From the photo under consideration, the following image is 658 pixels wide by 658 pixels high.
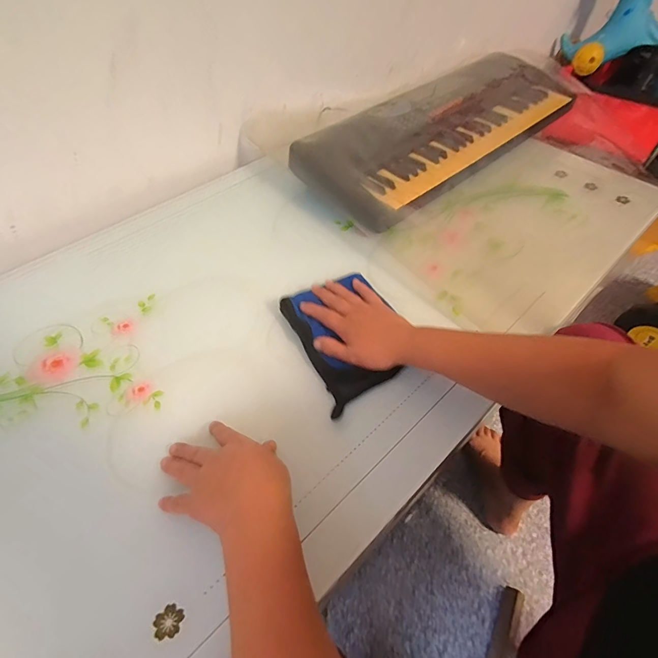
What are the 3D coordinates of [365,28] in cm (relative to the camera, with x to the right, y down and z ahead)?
(9.4, -77.0, 96.8)

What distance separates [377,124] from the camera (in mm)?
756

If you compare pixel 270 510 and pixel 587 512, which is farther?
pixel 587 512

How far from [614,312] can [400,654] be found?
1101 millimetres

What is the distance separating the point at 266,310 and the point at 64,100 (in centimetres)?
47.6

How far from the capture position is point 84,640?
35.0 centimetres

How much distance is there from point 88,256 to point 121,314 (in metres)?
0.16

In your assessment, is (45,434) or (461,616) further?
(461,616)

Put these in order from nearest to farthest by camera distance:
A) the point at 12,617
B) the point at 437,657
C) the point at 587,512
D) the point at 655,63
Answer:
the point at 12,617, the point at 587,512, the point at 437,657, the point at 655,63

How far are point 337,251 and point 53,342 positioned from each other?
0.46 metres

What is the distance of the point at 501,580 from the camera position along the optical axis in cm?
74.0

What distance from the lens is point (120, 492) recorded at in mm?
430

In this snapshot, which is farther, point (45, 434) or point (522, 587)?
point (522, 587)

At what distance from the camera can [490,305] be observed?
59.2 cm

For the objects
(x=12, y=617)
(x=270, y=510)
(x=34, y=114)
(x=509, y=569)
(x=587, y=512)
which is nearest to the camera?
(x=270, y=510)

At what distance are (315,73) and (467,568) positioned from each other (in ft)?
3.66

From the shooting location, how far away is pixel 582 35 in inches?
54.21

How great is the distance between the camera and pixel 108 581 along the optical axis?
375 millimetres

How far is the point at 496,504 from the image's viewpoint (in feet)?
2.51

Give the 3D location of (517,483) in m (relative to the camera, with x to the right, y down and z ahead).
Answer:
(0.326, 0.267, 0.654)

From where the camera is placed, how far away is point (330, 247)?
67.4cm

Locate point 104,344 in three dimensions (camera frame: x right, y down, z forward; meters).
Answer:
(-0.326, 0.023, 0.549)

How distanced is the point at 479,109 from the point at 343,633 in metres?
1.10
